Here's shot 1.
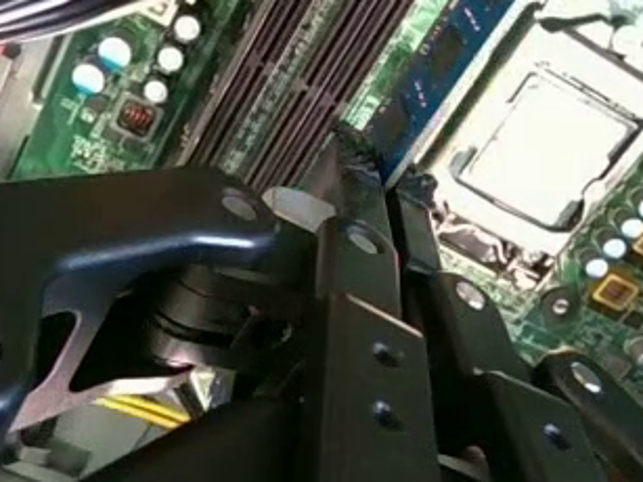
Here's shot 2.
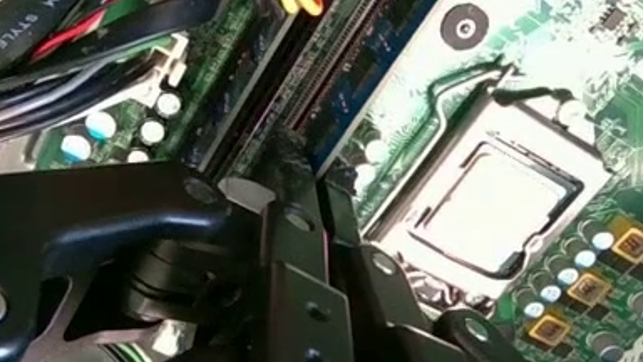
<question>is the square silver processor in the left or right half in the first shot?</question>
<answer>right</answer>
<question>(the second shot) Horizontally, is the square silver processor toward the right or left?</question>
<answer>right</answer>
